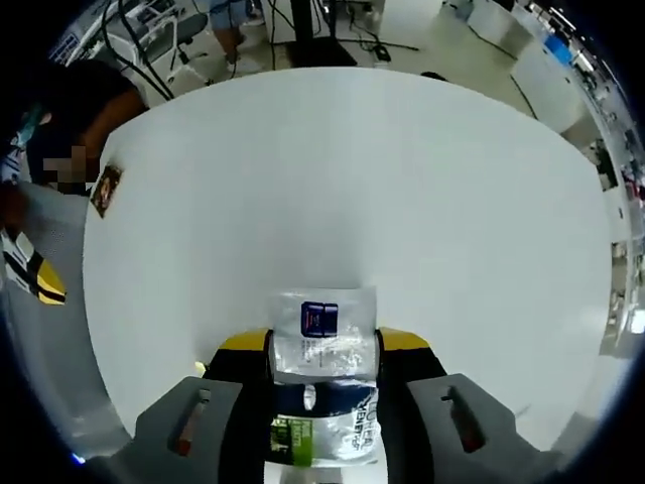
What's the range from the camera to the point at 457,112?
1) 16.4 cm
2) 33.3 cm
1) 16.4 cm

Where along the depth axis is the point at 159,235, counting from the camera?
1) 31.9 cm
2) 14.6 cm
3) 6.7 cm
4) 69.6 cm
2) 14.6 cm

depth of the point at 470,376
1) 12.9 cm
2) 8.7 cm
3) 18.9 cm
1) 12.9 cm

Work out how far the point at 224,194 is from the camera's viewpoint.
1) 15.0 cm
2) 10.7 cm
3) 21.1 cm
1) 15.0 cm

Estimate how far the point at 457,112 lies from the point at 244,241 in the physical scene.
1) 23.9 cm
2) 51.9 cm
1) 23.9 cm

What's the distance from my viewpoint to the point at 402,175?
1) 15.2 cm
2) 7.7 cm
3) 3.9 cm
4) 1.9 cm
1) 15.2 cm

